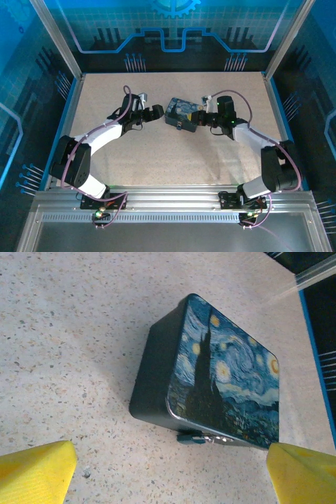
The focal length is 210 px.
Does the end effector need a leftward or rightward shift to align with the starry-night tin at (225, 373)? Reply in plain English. Hmm, right.
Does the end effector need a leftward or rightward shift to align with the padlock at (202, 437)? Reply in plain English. Hmm, right.
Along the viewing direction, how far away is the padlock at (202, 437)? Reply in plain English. The padlock at (202, 437) sits about 22.3 centimetres away.
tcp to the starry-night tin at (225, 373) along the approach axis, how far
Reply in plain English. The starry-night tin at (225, 373) is 12.4 centimetres ahead.
